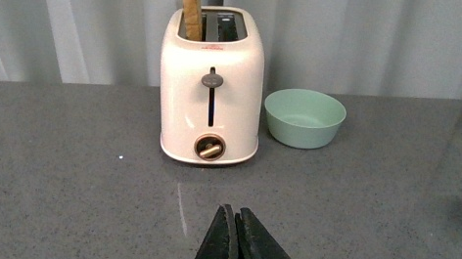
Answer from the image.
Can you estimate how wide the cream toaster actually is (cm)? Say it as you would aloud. Twelve centimetres
